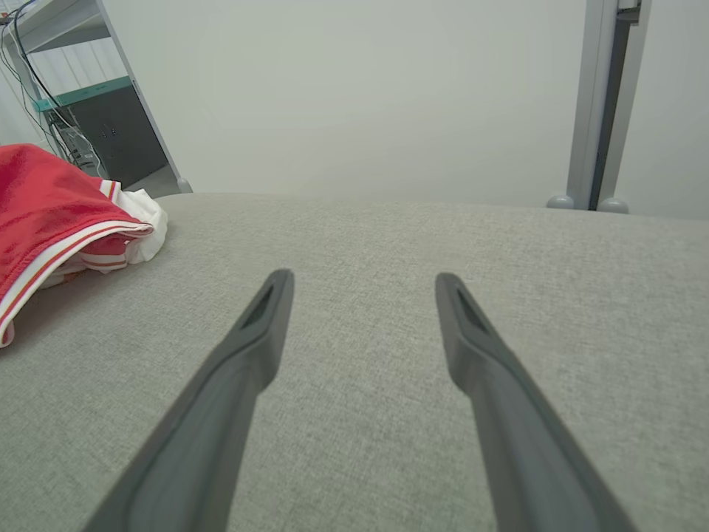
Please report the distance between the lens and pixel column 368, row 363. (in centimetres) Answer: roughly 18.3 cm
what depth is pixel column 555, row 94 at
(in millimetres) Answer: roughly 470 mm
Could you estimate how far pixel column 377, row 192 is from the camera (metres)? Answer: roughly 0.714 m
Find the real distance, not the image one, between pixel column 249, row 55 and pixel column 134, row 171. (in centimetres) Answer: roughly 166.1 cm
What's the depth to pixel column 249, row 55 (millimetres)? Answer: roughly 691 mm
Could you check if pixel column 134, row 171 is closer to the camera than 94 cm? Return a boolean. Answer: false
